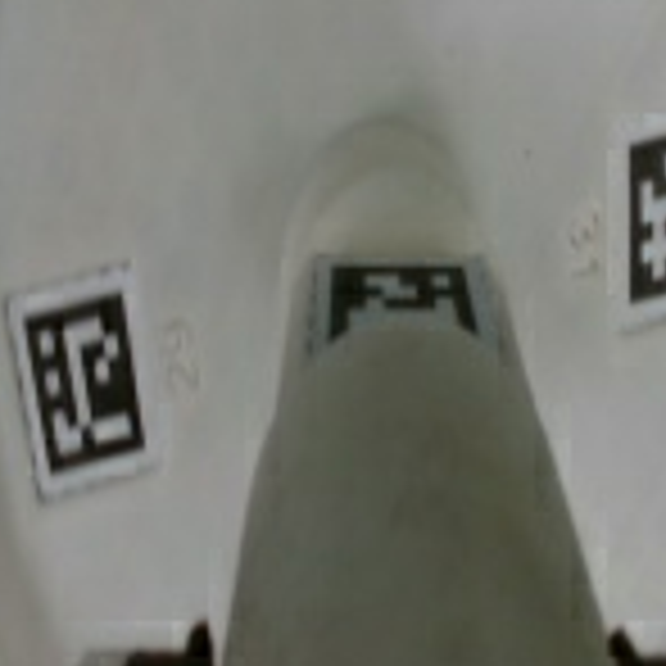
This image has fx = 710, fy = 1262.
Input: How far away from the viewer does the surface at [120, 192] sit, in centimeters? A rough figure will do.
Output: It's roughly 14 cm from the lens.
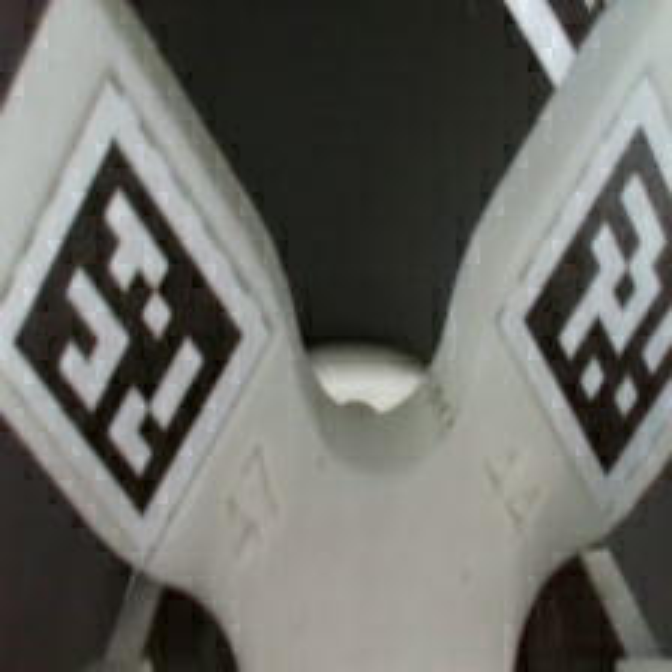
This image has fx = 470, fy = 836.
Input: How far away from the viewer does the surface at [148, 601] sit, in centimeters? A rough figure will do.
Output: It's roughly 7 cm from the lens.
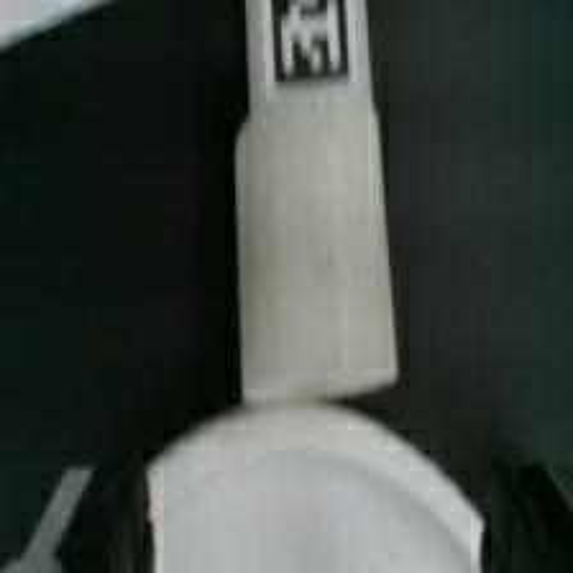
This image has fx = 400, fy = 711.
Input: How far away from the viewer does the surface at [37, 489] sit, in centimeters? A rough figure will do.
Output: It's roughly 13 cm from the lens.
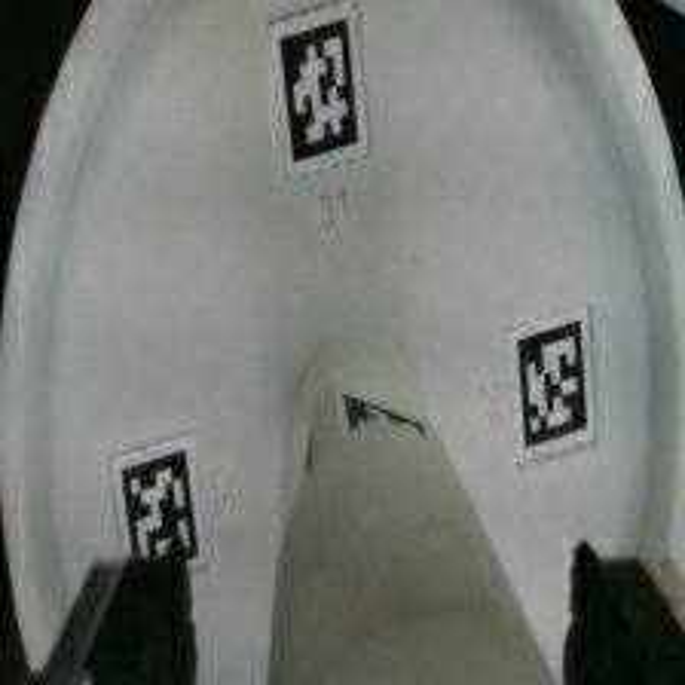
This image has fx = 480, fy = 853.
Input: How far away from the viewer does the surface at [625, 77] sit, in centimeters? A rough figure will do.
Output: It's roughly 13 cm from the lens.
